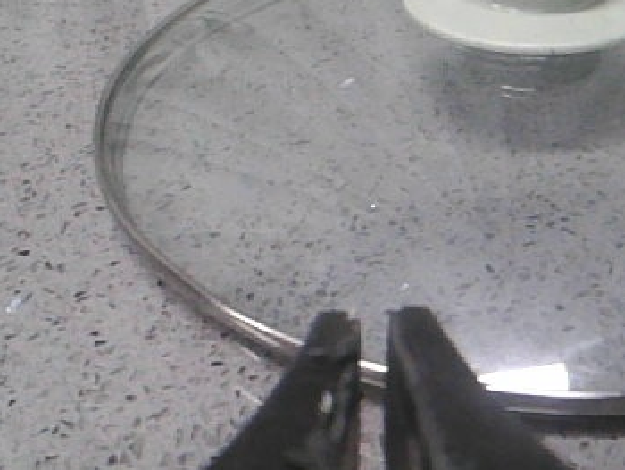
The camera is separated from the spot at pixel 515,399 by 16.6 centimetres.
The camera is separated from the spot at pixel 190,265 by 21.0 centimetres.
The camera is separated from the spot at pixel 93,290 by 20.6 centimetres.
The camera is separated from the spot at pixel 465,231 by 21.1 centimetres.
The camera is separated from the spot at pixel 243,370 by 18.3 centimetres.
